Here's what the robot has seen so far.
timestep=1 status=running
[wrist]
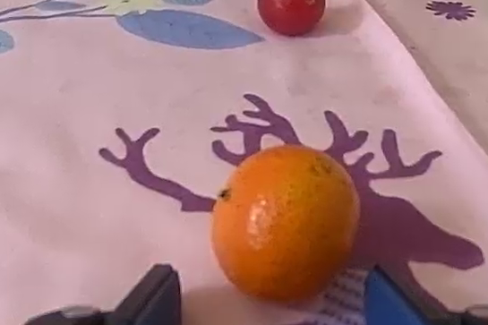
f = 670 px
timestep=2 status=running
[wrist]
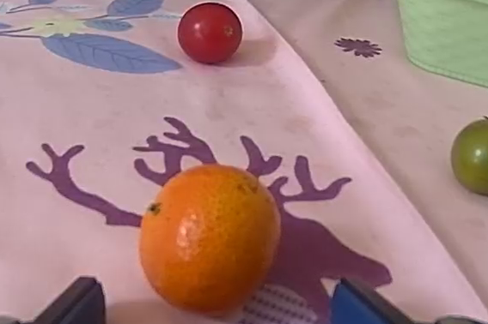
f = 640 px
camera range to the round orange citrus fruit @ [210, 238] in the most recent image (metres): 0.15
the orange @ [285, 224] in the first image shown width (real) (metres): 0.03
